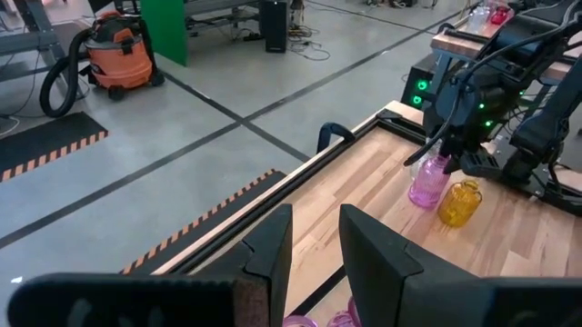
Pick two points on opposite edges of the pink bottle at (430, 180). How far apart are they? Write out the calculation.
True size ≈ 5.7 cm
Edge pixels: (418, 175), (444, 187)
Size in pixels = √((444 - 418)² + (187 - 175)²) = 29 px
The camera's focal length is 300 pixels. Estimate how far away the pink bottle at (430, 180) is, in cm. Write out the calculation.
Distance = focal length · true size / size in pixels = 300 · 5.7 / 29 = 59.0 cm
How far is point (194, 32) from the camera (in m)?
3.77
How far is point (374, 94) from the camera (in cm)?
292.8
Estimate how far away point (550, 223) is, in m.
0.62
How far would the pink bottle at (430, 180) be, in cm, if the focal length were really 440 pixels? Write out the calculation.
Distance = focal length · true size / size in pixels = 440 · 5.7 / 29 = 86.5 cm
